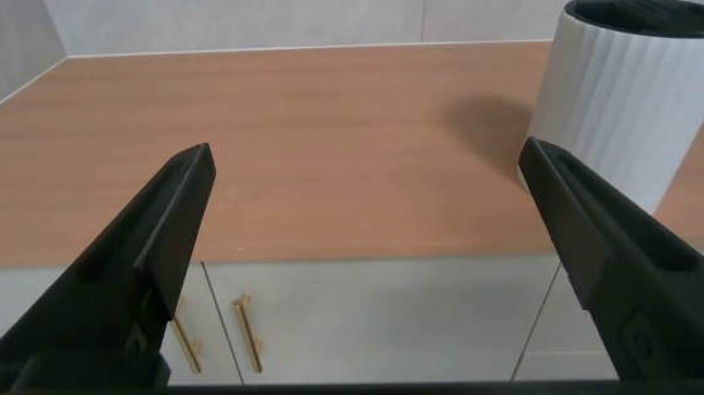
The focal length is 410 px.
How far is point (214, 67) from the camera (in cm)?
83.7
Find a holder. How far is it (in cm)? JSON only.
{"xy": [631, 91], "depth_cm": 36.2}
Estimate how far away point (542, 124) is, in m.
0.45
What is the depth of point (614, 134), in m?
0.39
